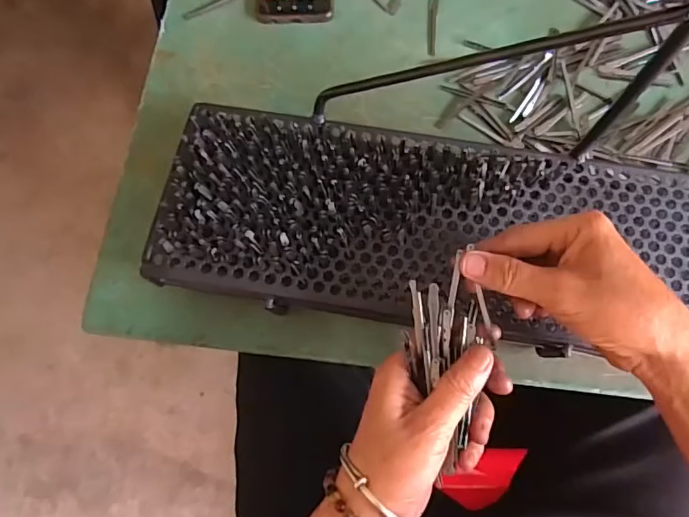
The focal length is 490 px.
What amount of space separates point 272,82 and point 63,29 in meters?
1.060

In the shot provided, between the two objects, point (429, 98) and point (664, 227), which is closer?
point (664, 227)

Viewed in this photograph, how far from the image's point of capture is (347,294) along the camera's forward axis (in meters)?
0.355

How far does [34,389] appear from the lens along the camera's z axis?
1.075m

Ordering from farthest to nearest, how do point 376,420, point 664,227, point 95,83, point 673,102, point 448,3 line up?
point 95,83
point 448,3
point 673,102
point 664,227
point 376,420

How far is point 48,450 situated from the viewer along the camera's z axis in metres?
1.017

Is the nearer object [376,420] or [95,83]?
[376,420]

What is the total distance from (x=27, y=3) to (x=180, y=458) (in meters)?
1.142

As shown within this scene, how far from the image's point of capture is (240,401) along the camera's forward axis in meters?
0.524

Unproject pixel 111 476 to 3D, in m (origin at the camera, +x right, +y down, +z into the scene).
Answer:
(-0.442, 0.416, 1.026)

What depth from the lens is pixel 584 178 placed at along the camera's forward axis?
359 mm

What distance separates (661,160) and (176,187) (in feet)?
1.350

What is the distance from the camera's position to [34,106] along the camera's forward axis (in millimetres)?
1222

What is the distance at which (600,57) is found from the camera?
44.3 centimetres

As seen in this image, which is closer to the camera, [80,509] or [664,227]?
[664,227]

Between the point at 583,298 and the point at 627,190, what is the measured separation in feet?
0.501

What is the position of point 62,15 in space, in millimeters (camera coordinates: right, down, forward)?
(-682, -599, 1250)

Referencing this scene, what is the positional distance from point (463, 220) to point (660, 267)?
0.146m

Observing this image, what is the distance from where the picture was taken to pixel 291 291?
35.9 centimetres

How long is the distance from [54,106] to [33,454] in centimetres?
77.3

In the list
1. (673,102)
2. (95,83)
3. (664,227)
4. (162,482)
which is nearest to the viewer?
(664,227)

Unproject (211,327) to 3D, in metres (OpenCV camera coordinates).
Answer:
(-0.110, 0.056, 0.432)

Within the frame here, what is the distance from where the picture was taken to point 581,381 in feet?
1.273
